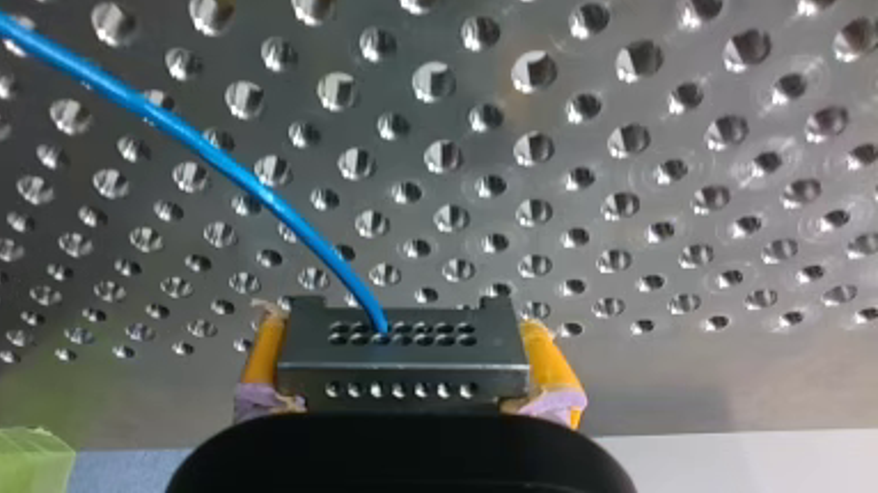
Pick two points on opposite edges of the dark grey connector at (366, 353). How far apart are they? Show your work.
Real size ≈ 4.2 cm
Endpoints: (273, 353), (526, 353)
Size in the image = 526 − 273 = 253 px
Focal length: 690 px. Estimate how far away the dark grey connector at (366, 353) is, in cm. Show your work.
Distance = focal length × real size / size in the image = 690 × 4.2 / 253 = 11.5 cm
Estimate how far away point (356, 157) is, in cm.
16.0
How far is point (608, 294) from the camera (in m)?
0.189
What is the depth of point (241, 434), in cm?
8.2
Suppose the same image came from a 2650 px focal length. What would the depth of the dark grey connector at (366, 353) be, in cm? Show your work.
Distance = focal length × real size / size in the image = 2650 × 4.2 / 253 = 44.0 cm
